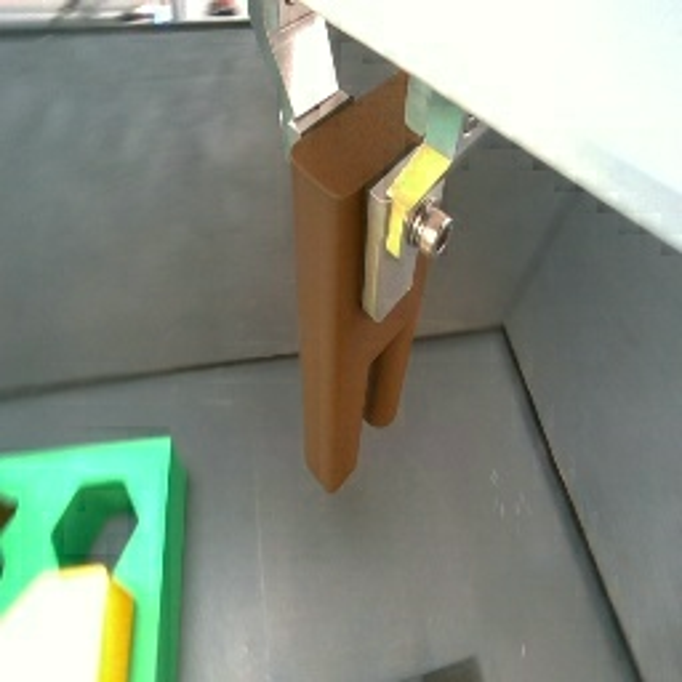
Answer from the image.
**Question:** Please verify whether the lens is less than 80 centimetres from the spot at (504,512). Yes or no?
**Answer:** Yes.

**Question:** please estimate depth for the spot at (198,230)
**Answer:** 35.1 centimetres.

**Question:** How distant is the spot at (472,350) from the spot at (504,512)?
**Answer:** 12.0 centimetres.

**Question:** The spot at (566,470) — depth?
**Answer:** 34.0 centimetres.

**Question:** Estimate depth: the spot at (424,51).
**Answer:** 7.7 centimetres.

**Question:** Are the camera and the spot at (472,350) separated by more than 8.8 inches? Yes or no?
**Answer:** Yes.

